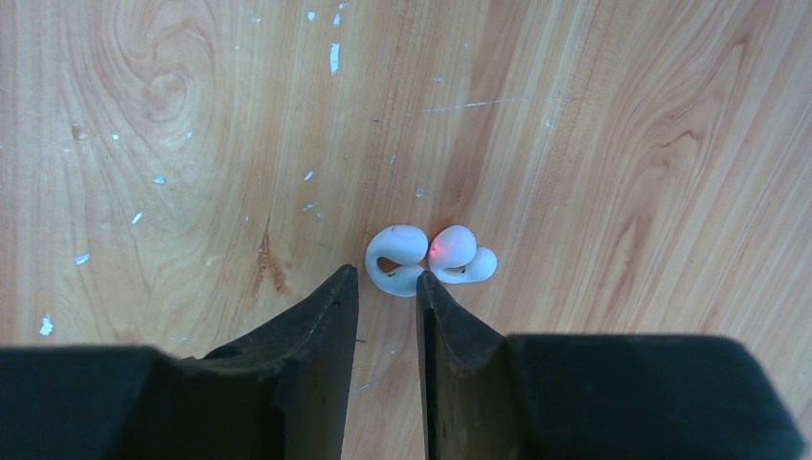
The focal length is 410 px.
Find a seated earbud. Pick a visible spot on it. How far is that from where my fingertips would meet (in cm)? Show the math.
Where the fingertips would meet: pixel (385, 277), depth ≈ 14.9 cm
Seated earbud: pixel (398, 244), depth ≈ 15.1 cm
Ahead = object depth - fingertip depth = 15.1 - 14.9 = 0.2 cm
Right of the fingertips ≈ 0.5 cm
Down from the fingertips ≈ -1.2 cm
Total distance = sqrt(ahead^2 + right^2 + down^2) = sqrt(0.2^2 + 0.5^2 + (-1.2)^2) = 1.3 cm
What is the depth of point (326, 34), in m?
0.12
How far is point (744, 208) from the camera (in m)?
0.20
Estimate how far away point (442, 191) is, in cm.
15.4
